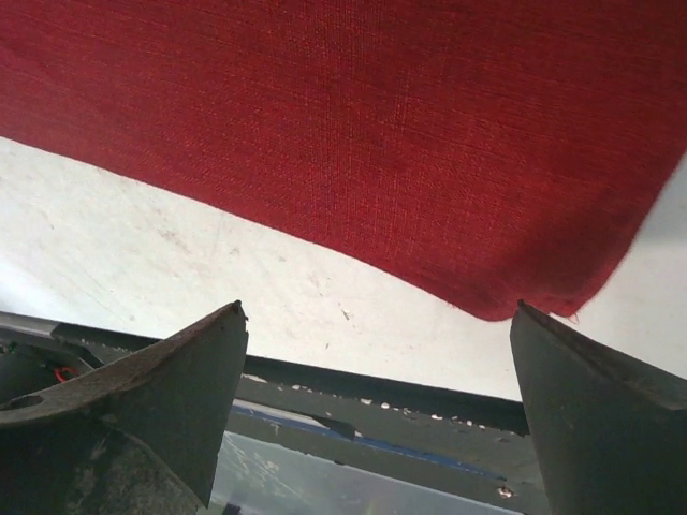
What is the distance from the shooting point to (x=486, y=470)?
288mm

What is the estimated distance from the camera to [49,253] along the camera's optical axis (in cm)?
32.0

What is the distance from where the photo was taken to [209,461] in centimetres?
12.0

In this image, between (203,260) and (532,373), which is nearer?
(532,373)

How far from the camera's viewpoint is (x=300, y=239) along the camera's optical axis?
0.654ft

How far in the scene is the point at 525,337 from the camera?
130 millimetres

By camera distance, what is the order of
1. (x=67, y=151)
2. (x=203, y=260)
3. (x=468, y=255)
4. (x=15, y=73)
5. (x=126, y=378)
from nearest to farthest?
(x=126, y=378), (x=468, y=255), (x=15, y=73), (x=67, y=151), (x=203, y=260)

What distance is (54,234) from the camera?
29.4 cm

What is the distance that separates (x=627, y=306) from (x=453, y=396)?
0.122m

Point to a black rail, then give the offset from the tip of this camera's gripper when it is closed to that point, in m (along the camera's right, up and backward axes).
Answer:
(386, 392), offset (0.015, -0.063, -0.126)

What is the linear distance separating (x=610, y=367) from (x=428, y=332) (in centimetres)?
12.4

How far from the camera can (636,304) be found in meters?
0.149

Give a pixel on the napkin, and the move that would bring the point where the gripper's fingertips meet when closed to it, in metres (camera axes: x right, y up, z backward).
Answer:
(353,117), offset (-0.008, 0.059, 0.009)

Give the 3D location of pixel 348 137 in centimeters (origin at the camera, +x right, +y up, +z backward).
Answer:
(0.2, 3.8, -14.7)

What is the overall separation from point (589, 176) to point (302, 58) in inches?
3.44

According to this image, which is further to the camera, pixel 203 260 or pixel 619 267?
pixel 203 260

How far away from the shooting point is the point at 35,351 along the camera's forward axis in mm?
490

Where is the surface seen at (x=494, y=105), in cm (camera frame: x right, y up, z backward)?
(4.0, 4.0, -11.9)

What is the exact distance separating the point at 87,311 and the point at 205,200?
23.2cm
